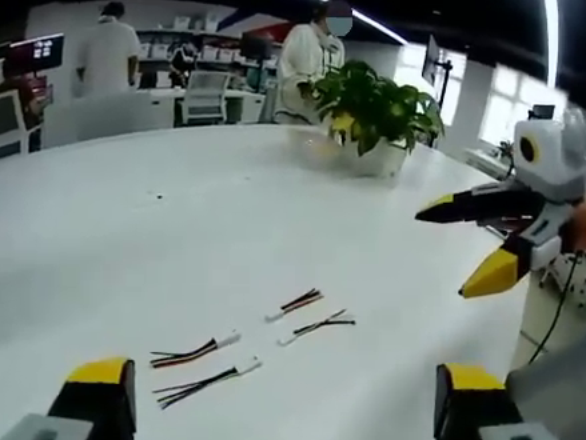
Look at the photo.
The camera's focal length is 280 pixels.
**The potted plant at <374, 104> is how far from the point at <410, 371>? A rough figure will do. Spell it out.**
Sixty-three centimetres

**the camera and the white table at <134, 238> more than 60 centimetres apart?**
No

**Relative to the camera, is the potted plant at <374, 104> nearer than the point at <240, 44>?**
Yes

**So how far away from us is the point at <84, 306> in this picture? A rough figure will do. Spell it out.**
Twenty-four centimetres

**Work out which of the point at <410, 371> and the point at <239, 132> is closer to the camera.**
The point at <410, 371>

**I want the one farther from the camera, the point at <506, 115> or the point at <362, 38>.**
The point at <362, 38>

